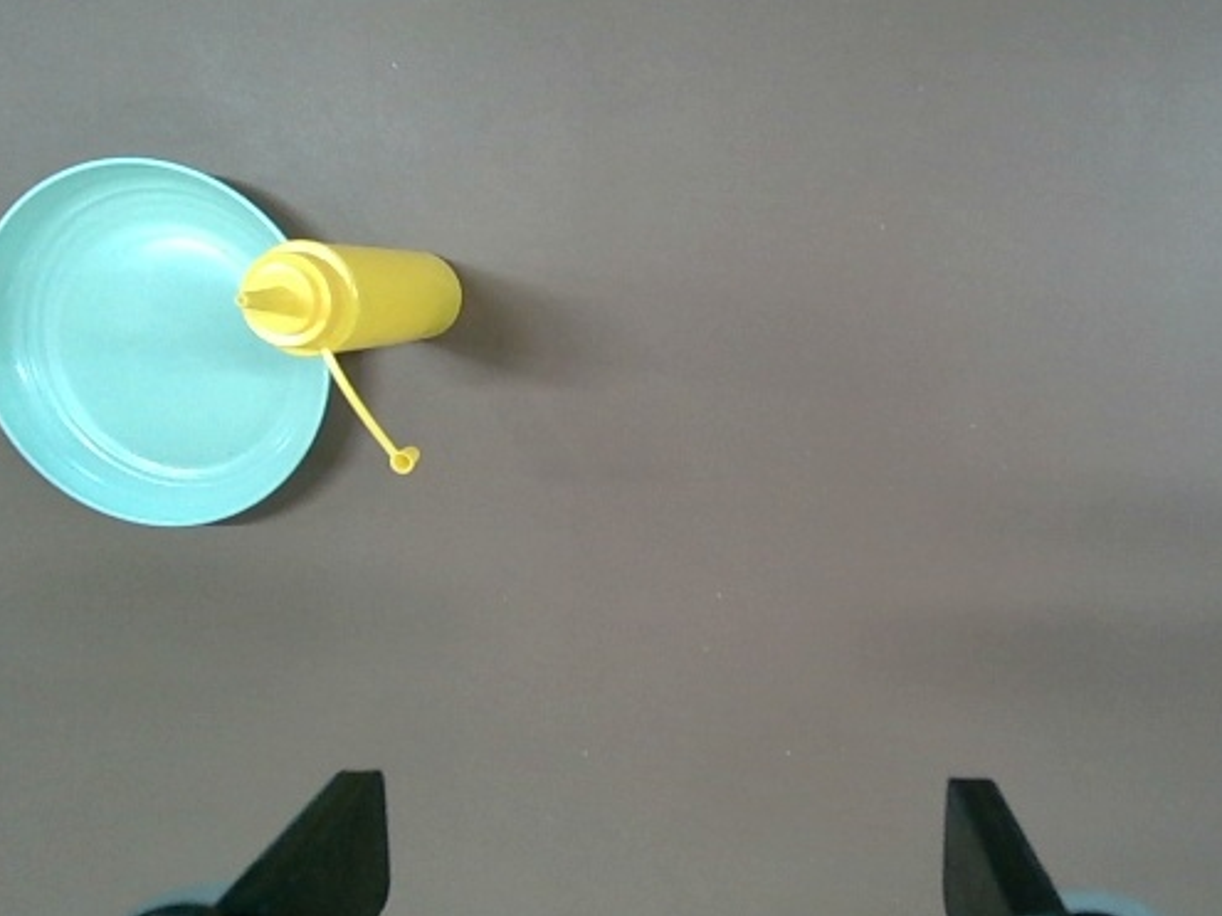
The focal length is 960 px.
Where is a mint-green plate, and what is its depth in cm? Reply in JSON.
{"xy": [129, 383], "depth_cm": 53.5}
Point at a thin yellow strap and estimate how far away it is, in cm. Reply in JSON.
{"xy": [403, 458], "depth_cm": 40.8}
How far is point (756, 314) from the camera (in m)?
0.518
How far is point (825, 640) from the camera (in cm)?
55.0
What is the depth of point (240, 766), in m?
0.583
